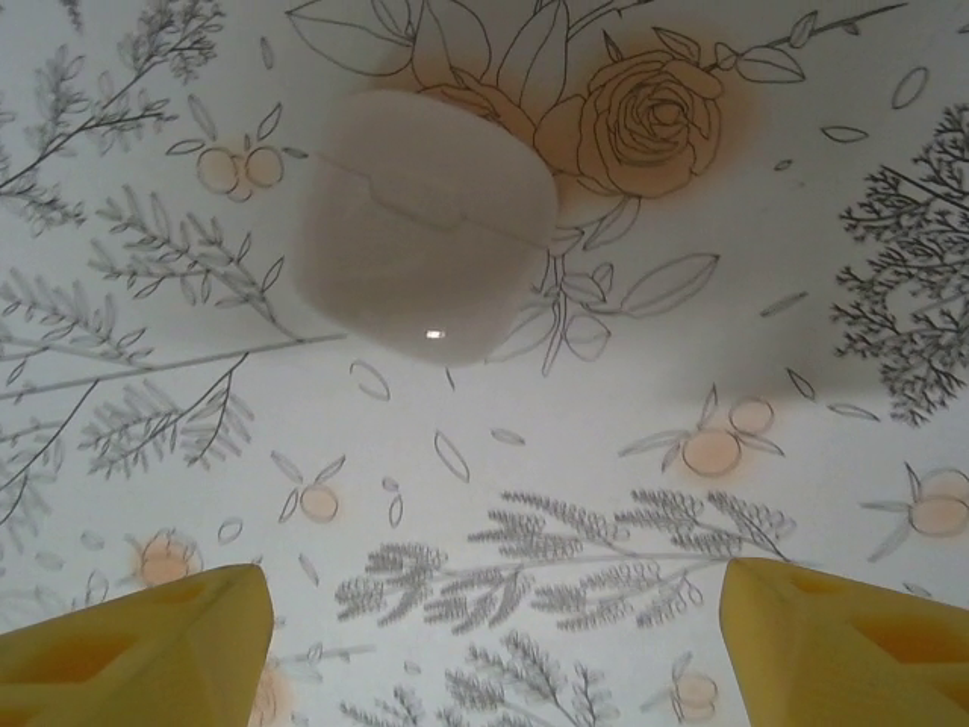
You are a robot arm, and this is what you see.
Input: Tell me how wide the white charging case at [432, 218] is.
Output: 49 millimetres
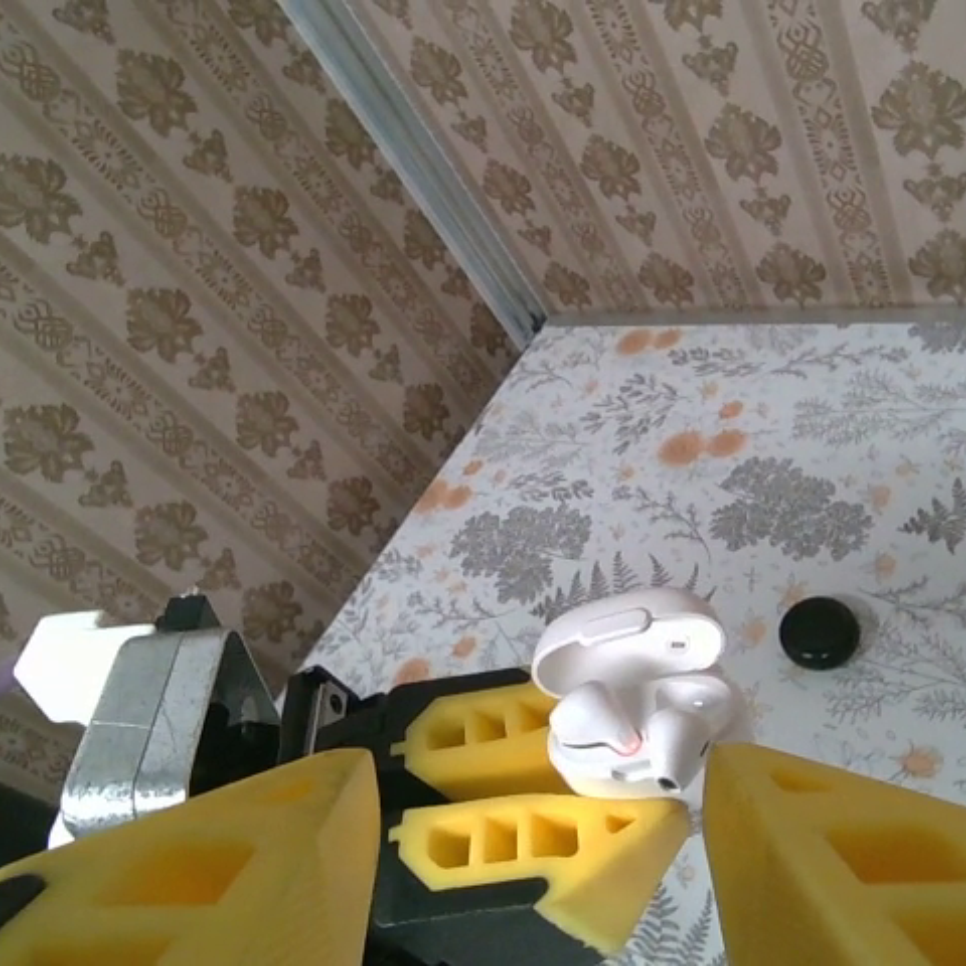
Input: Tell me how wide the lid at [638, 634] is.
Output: 20 millimetres
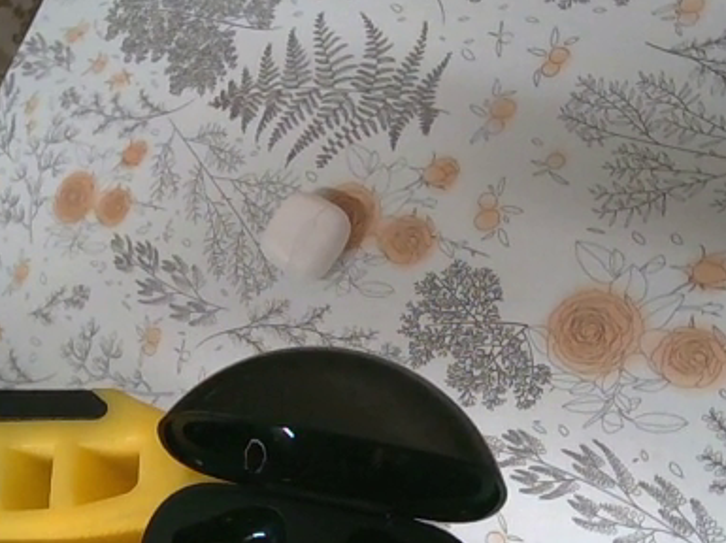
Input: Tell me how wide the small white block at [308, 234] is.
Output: 43 millimetres
